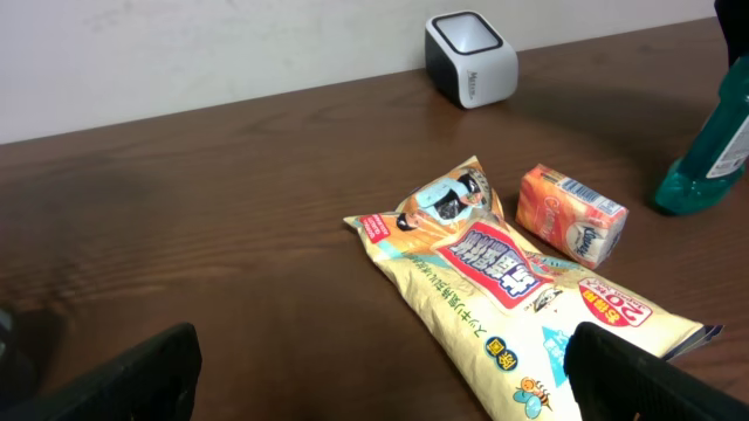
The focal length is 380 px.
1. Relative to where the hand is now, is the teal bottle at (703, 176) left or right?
right
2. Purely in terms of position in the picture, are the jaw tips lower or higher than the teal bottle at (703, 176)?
lower
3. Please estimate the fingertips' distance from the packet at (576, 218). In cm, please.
22.6 centimetres
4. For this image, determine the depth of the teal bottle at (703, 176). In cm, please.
29.4 centimetres
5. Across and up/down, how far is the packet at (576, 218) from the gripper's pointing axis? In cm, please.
14.2 centimetres right; 5.1 centimetres down
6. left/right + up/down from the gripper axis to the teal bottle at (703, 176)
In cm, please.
25.6 centimetres right; 3.3 centimetres down
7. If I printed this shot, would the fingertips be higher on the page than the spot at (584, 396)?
yes
